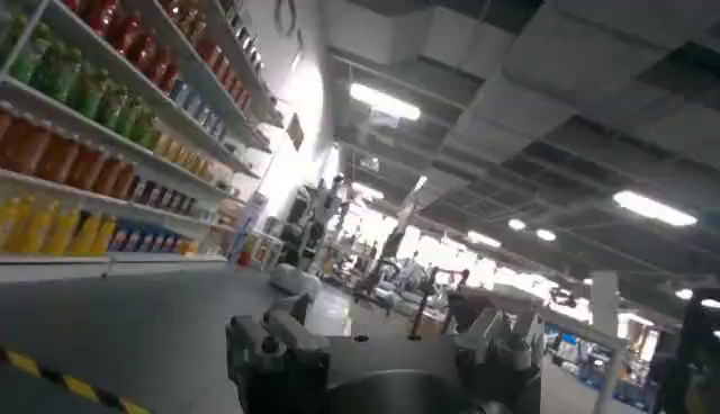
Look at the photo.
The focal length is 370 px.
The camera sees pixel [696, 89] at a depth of 3.20 m.
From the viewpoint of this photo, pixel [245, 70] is 2.85 m away.
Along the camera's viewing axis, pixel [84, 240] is 1.79 m out.
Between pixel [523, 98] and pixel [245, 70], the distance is 3.08 m.
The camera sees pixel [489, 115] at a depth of 5.10 m.
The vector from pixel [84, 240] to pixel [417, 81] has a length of 4.91 m.
